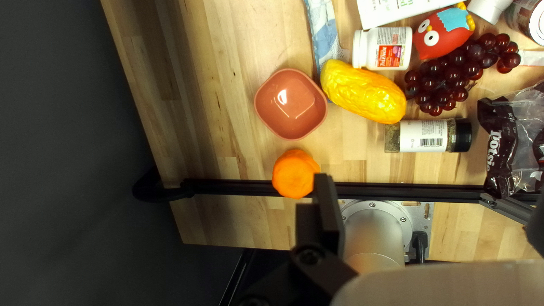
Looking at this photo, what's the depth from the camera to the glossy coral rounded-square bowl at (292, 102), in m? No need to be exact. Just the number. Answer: 0.52
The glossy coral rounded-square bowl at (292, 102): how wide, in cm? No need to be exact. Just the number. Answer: 10
